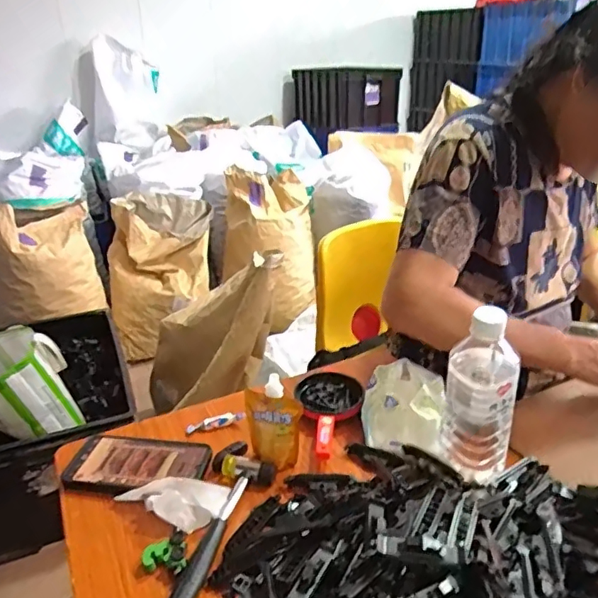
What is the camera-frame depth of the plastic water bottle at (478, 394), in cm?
57.7
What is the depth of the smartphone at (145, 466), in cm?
63.6
